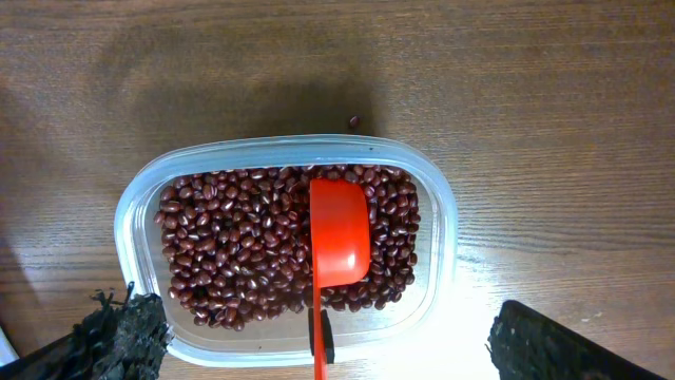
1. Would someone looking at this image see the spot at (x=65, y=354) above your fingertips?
No.
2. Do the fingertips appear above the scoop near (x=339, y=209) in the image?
No.
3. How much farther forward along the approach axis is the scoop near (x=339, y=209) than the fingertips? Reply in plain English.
3.2 inches from the fingertips.
